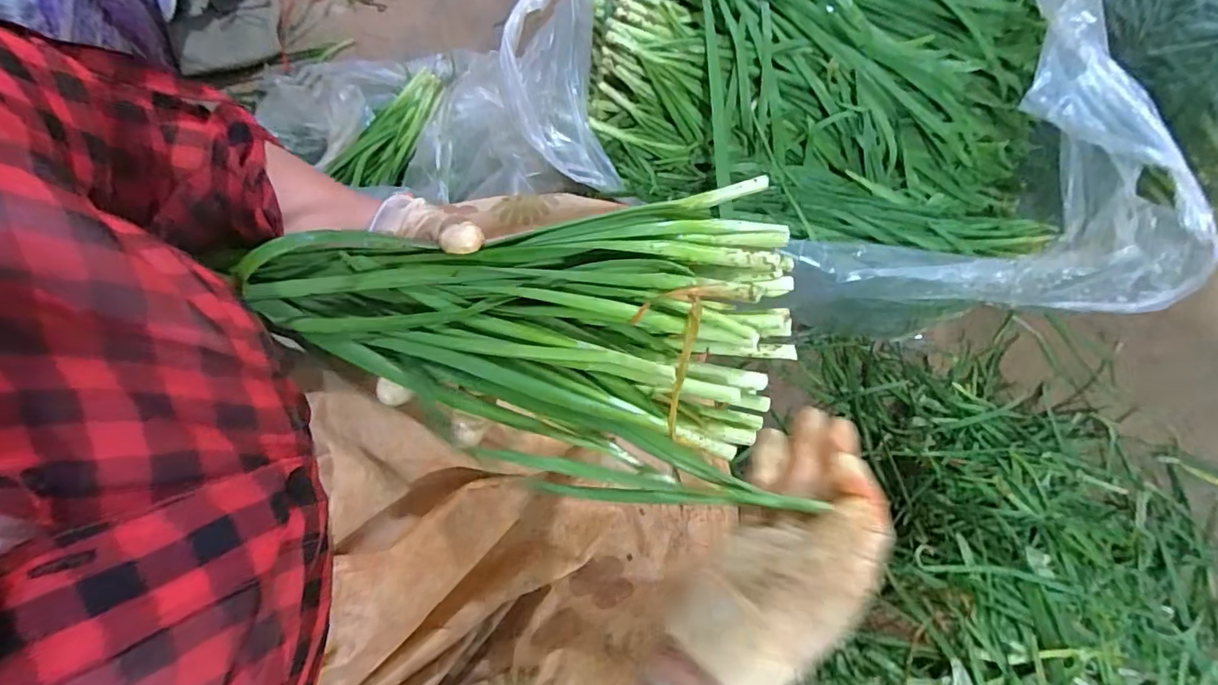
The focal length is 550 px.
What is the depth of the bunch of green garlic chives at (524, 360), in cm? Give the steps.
Endpoints: (241, 298), (788, 231)
Actual size ≈ 28.6 cm
Size in pixels = √((788 − 241)² + (298 − 231)²) = 551 px
Distance from the camera = focal length × actual size ÷ size in pixels = 550 × 28.6 ÷ 551 = 28.5 cm
